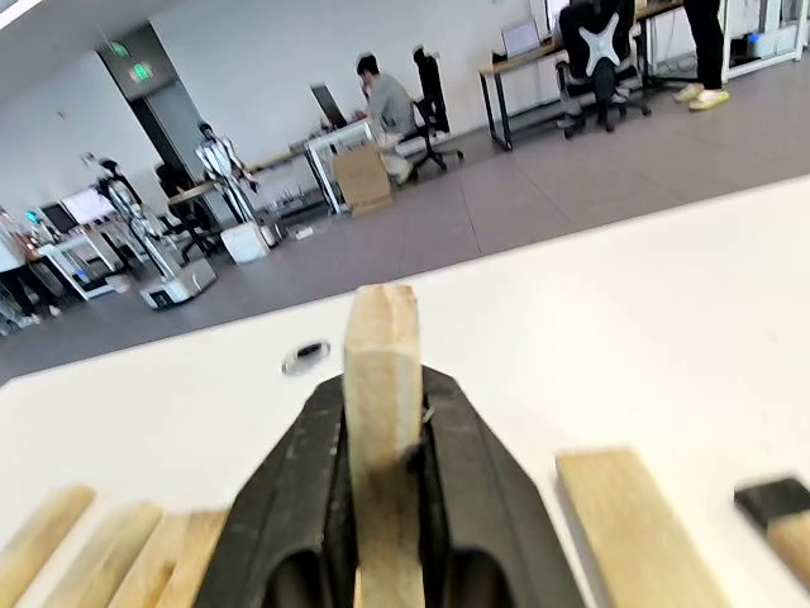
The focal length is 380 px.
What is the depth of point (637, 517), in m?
0.161
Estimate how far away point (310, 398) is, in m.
0.077
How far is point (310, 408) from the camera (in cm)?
7.4
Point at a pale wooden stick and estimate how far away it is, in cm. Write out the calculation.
Position in the image: (384, 360)
Endpoints: (349, 449), (416, 445)
Size in the image = sqrt((416 - 349)^2 + (449 - 445)^2) = 67 px
True size: about 1.2 cm
Depth = focal length * true size / size in the image = 380 * 1.2 / 67 = 6.8 cm
